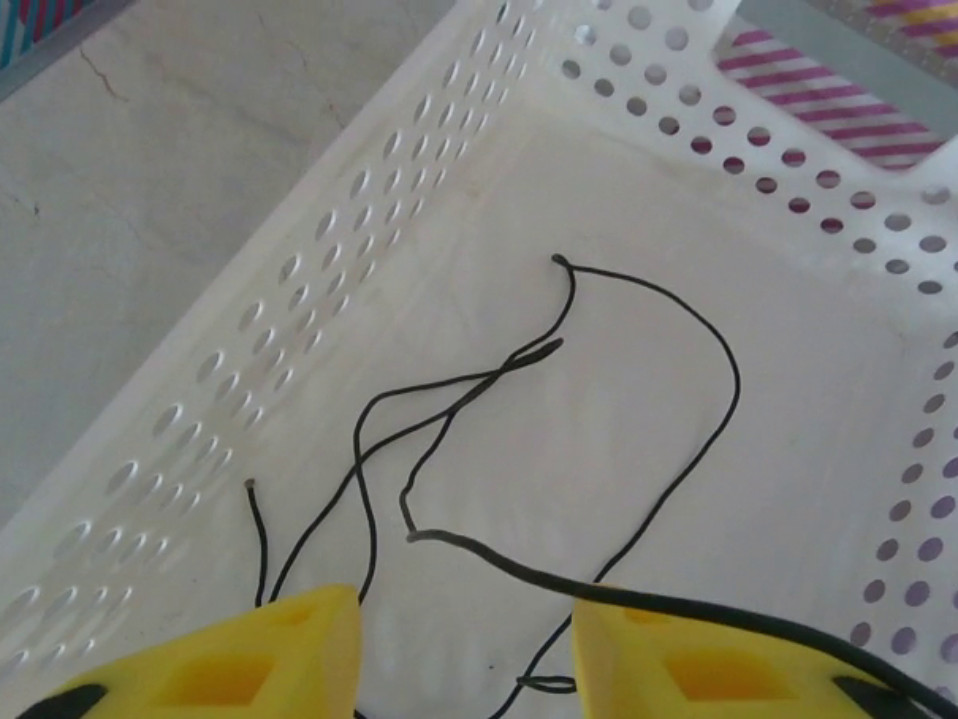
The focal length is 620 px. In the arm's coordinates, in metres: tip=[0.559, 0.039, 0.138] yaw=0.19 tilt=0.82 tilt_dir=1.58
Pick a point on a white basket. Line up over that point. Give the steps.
White basket: pixel (816, 518)
Going straight down, the gripper lands at: (399, 612)
Error right in the image ~ 0.147 m
Error up in the image ~ 0.030 m
Image right, in the arm's axes = (cos(yaw), sin(yaw)) = (cos(0.19), sin(0.19)) = (0.982, 0.189)
Image up, in the arm's axes = (-sin(yaw), cos(yaw)) = (-0.189, 0.982)
Move = error right * image right + error up * image up = 0.147 * (0.982, 0.189) + 0.030 * (-0.189, 0.982) = (0.139, 0.057) m
New position = tip + move = (0.559, 0.039) + (0.139, 0.057) = (0.698, 0.096) m
Length of the move = sqrt(0.139**2 + 0.057**2) = 0.150 m
Lined up already (within 0.02 m)? 0.150 >= 0.02, so no
